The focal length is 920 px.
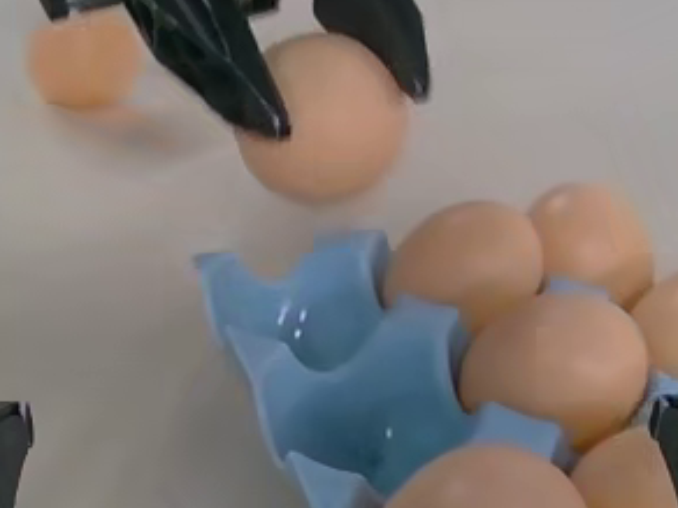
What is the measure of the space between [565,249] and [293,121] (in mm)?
93

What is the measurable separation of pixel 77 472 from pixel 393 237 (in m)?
0.156

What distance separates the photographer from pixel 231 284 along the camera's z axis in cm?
24.6

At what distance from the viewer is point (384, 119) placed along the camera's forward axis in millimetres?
245

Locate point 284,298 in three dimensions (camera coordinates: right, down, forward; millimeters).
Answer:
(-16, 13, 263)

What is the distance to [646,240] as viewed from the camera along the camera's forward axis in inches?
11.14

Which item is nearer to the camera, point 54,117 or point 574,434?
point 574,434

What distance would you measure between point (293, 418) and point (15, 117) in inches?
8.87

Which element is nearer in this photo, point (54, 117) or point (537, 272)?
point (537, 272)

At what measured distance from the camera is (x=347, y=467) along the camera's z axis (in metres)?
0.224

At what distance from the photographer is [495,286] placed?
9.93 inches

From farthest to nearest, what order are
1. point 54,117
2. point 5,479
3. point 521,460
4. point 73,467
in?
point 54,117 > point 73,467 > point 521,460 > point 5,479

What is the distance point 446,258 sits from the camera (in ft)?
0.835

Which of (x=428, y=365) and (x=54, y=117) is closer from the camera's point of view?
(x=428, y=365)

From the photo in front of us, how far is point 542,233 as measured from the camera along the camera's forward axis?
27.6cm

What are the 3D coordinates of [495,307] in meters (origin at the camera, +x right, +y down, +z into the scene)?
(0.042, 0.015, 0.251)

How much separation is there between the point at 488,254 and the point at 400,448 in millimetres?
61

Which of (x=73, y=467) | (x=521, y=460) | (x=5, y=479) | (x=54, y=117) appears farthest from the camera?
(x=54, y=117)

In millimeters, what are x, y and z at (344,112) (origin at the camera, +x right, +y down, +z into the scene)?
(1, -35, 236)

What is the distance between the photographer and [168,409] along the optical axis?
24.7cm

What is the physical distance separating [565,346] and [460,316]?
36mm

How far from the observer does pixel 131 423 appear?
0.240 metres

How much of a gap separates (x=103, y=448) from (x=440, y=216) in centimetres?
11.2
